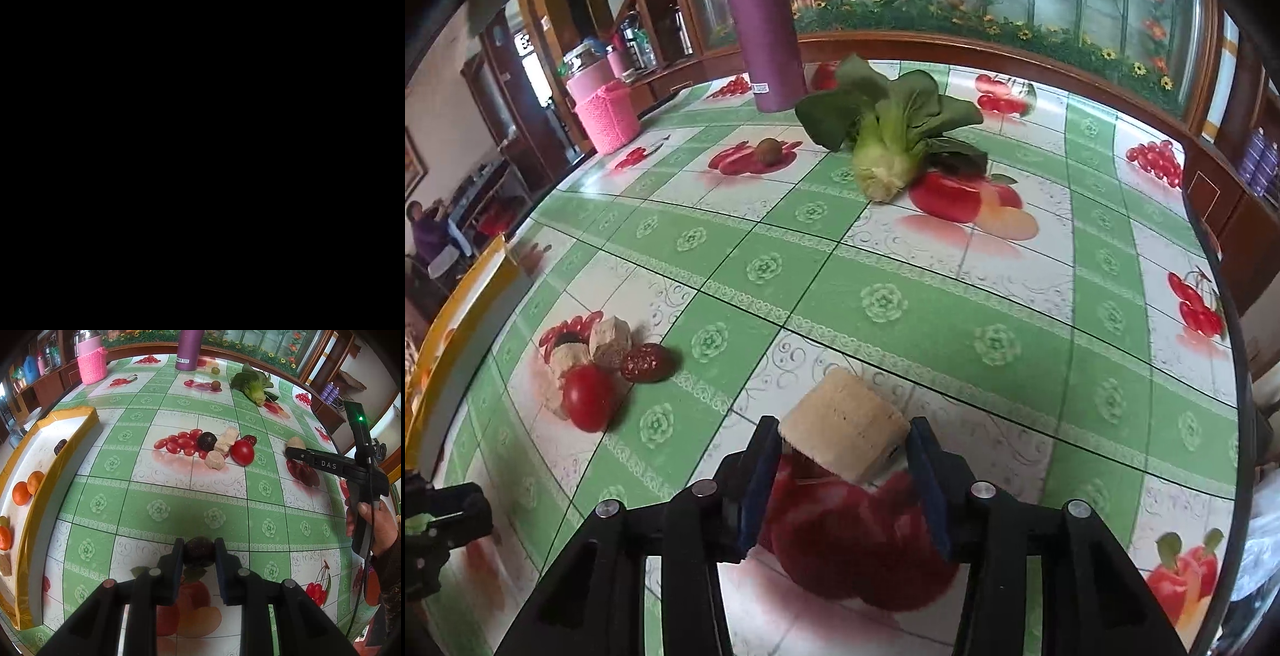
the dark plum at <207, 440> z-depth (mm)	175
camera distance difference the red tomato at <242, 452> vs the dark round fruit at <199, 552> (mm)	65
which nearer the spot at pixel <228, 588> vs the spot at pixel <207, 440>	spot at pixel <228, 588>
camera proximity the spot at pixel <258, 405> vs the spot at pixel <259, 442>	spot at pixel <259, 442>
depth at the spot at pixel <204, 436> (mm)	175
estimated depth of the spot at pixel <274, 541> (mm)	159
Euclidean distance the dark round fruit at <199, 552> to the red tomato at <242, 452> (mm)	126
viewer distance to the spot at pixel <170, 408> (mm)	220
